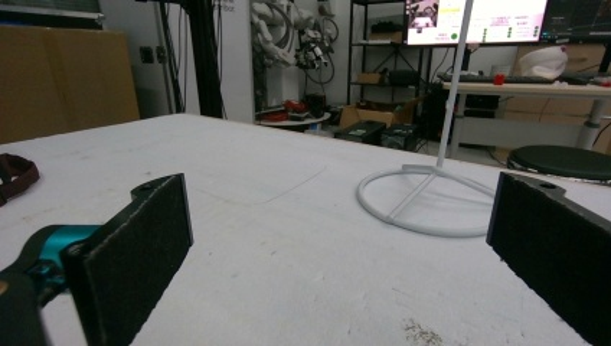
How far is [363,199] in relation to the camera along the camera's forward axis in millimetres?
292

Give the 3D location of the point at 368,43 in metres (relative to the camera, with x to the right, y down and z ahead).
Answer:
(0.592, -1.213, 2.953)

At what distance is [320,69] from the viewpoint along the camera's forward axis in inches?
142.04

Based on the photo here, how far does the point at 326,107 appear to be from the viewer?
3.530m

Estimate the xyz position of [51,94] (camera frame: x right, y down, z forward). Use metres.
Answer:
(-1.302, -0.399, 1.590)

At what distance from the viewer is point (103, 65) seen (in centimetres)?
174.8

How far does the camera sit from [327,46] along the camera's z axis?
3275mm

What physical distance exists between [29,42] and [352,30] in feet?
8.702

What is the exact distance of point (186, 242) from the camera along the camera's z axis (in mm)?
93

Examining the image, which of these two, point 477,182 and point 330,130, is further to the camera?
point 330,130

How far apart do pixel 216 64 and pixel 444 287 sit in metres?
1.439

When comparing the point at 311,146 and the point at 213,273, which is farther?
the point at 311,146

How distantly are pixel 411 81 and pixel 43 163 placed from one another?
287.1 centimetres

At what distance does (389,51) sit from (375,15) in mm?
398

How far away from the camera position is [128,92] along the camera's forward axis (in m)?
1.892

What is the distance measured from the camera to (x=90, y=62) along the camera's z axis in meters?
1.696

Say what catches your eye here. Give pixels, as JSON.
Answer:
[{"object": "white wire rack", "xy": [431, 195]}]

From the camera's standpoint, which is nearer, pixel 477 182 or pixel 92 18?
pixel 477 182
